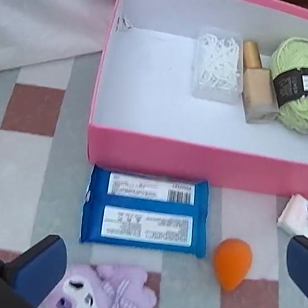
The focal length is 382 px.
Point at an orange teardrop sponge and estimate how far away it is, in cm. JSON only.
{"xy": [231, 263], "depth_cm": 35.8}
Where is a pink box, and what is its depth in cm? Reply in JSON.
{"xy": [220, 163], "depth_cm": 36.0}
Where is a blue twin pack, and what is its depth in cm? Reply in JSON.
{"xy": [144, 217], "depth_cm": 37.5}
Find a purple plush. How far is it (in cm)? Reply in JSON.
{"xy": [97, 298], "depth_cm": 30.9}
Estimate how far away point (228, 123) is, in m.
0.459
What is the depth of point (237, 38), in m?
0.480
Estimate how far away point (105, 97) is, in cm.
43.6
